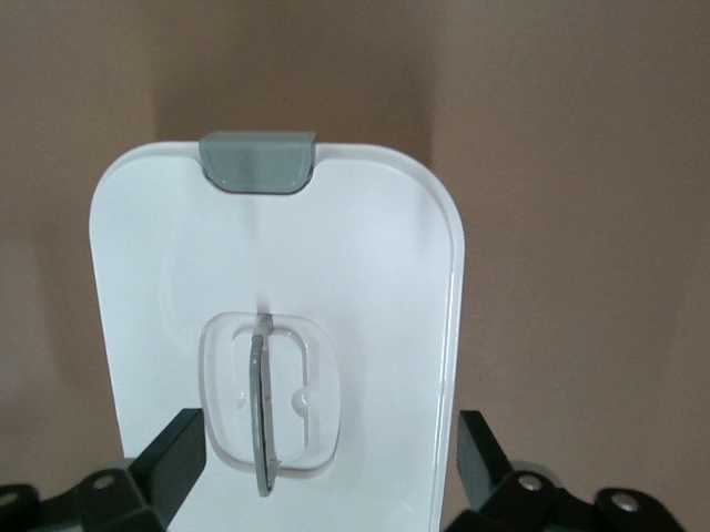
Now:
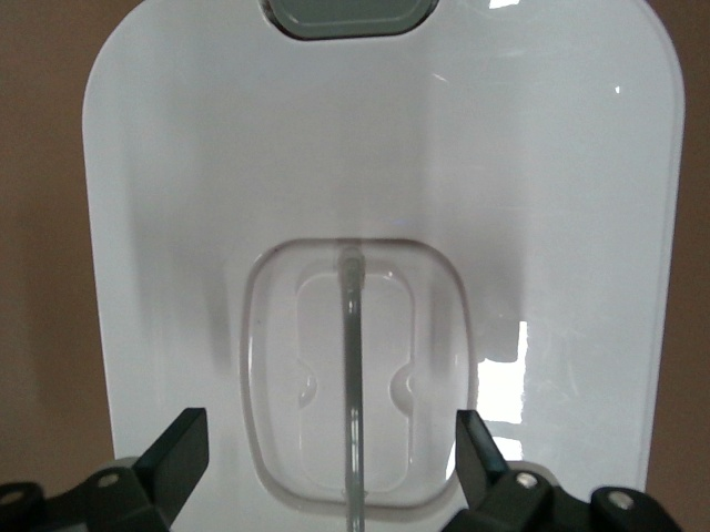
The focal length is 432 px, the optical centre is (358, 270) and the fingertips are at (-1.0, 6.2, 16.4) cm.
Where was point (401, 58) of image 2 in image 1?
[289, 209]
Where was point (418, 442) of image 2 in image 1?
[311, 433]
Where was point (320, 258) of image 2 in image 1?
[246, 322]
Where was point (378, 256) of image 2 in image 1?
[282, 323]
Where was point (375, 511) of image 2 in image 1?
[286, 471]
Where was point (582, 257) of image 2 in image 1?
[401, 333]
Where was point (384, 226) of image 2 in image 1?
[284, 308]
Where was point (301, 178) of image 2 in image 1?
[232, 276]
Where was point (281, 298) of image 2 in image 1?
[223, 343]
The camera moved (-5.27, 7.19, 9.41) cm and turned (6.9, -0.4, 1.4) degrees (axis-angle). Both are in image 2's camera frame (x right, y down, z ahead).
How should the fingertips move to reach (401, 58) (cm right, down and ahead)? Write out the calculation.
Match in image 1: (289, 209)
Lens distortion: small
Corrected for the turn = (289, 209) rotated by (-6.9, 0.4, -1.4) degrees = (292, 263)
Disparity in y = 263 - 58 = 205 px
Pixels from centre = 263 - 270 = -7 px
Depth = (focal length × move down - pixels from centre × move ahead) / disparity = (432 × 7.19 - (-7) × 9.41) / 205 = (3106.08 - (-65.87)) / 205 = 3171.95 / 205 = 15.5 cm
Right of the camera = (x - centre x) × depth / focal length = (401 - 358) × 15.5 / 432 = 1.5 cm
Down from the camera = (y - centre y) × depth / focal length = (58 - 270) × 15.5 / 432 = -7.6 cm
From the fingertips = (right, down, depth) - fingertips = (1.5, -7.6, 15.5) - (-1.0, 6.2, 16.4) = (2.5, -13.8, -0.9) cm
Between the fingers? no
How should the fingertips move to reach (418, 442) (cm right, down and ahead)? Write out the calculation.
Match in image 1: (311, 433)
Lens distortion: small
Corrected for the turn = (311, 433) rotated by (-6.9, 0.4, -1.4) degrees = (316, 497)
Disparity in x = 316 - 418 = -102 px
Pixels from centre = 316 - 358 = -42 px
Depth = (focal length × move right - pixels from centre × move ahead) / disparity = (432 × (-5.27) - (-42) × 9.41) / (-102) = (-2276.64 - (-395.22)) / (-102) = -1881.42 / (-102) = 18.4 cm
Right of the camera = (x - centre x) × depth / focal length = (418 - 358) × 18.4 / 432 = 2.6 cm
Down from the camera = (y - centre y) × depth / focal length = (442 - 270) × 18.4 / 432 = 7.3 cm
From the fingertips = (right, down, depth) - fingertips = (2.6, 7.3, 18.4) - (-1.0, 6.2, 16.4) = (3.6, 1.1, 2.0) cm
Between the fingers? no
